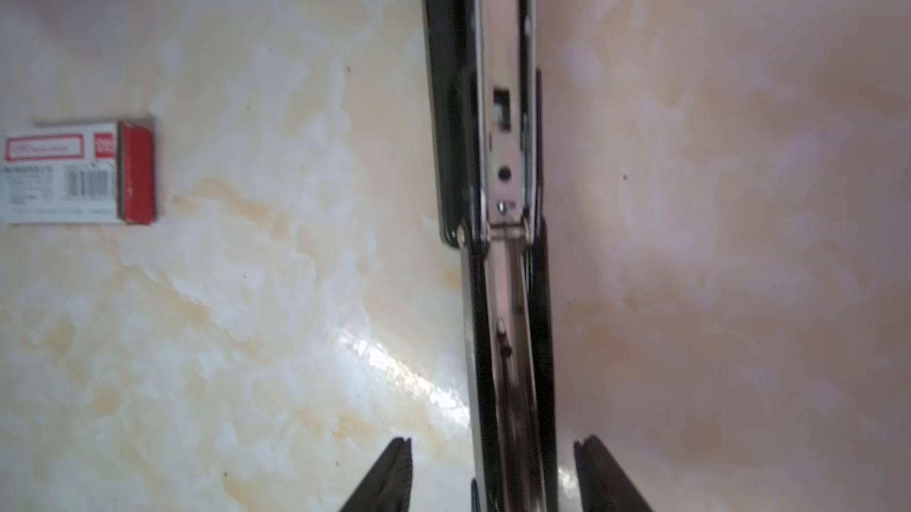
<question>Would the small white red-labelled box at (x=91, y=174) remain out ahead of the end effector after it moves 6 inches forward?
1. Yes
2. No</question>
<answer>2. No</answer>
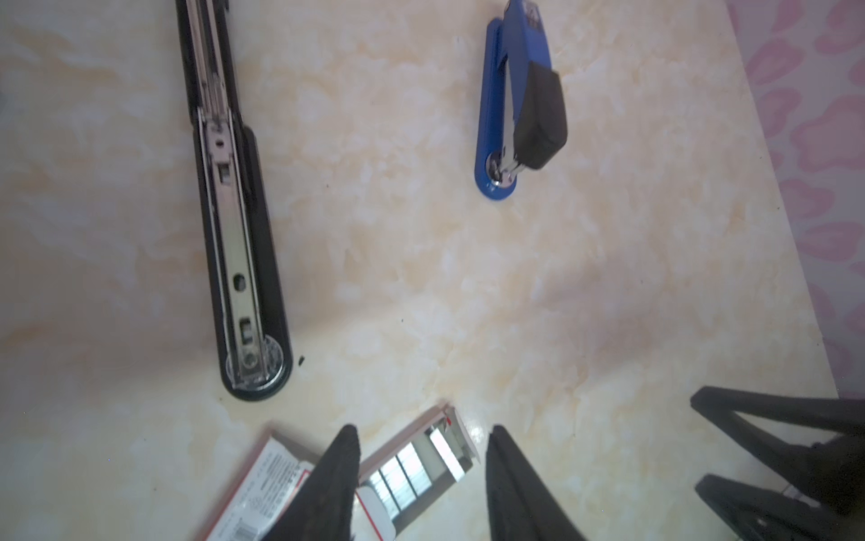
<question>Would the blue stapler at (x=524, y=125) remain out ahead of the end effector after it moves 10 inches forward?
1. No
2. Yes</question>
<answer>1. No</answer>
